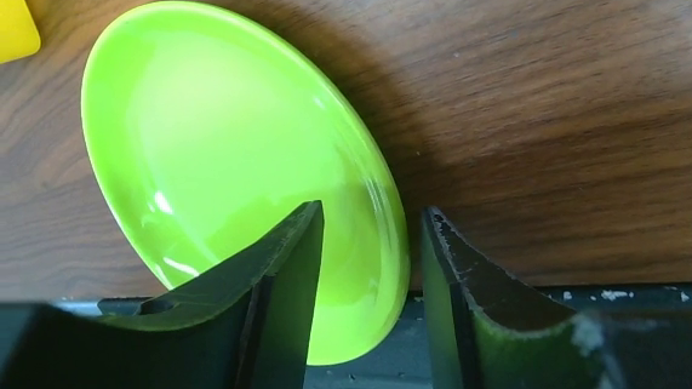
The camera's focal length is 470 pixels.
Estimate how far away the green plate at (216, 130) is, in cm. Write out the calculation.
True span ≈ 14.3 cm
Opposite edges: (118, 18), (373, 346)
Span in pixels = √((373 - 118)² + (346 - 18)²) = 415 px
Depth = focal length × true span / span in pixels = 470 × 14.3 / 415 = 16.2 cm
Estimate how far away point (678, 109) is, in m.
0.113
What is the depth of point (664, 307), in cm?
13.3
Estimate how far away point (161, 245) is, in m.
0.217
